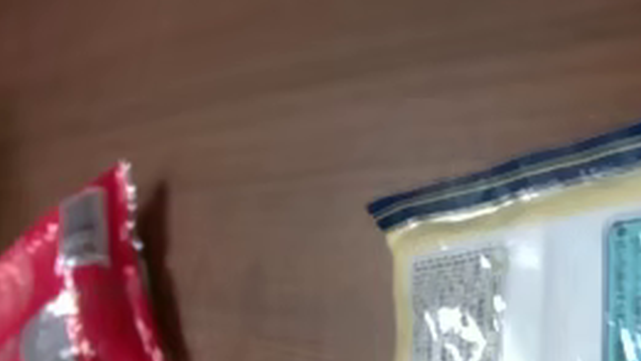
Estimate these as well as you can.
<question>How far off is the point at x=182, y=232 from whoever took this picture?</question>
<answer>382 mm</answer>
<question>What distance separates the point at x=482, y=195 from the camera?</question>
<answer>240 mm</answer>
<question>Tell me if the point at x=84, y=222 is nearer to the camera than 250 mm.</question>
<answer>no</answer>
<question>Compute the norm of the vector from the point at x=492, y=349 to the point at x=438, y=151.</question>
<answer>97 mm</answer>
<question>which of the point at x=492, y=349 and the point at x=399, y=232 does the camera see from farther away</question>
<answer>the point at x=399, y=232</answer>
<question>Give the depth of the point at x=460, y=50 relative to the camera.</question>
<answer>300 mm</answer>
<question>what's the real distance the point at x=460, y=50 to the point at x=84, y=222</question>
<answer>190 mm</answer>
